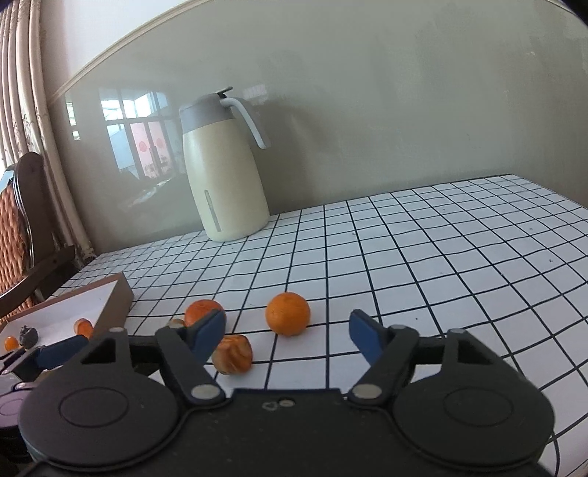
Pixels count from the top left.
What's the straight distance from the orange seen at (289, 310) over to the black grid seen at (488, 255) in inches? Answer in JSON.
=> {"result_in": 9.3}
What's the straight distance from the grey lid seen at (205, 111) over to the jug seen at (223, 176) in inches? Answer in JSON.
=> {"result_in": 4.8}
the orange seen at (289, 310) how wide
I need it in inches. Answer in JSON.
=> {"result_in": 1.5}
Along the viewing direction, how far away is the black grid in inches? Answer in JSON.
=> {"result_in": 10.0}
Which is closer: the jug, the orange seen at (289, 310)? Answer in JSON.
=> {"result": "orange"}
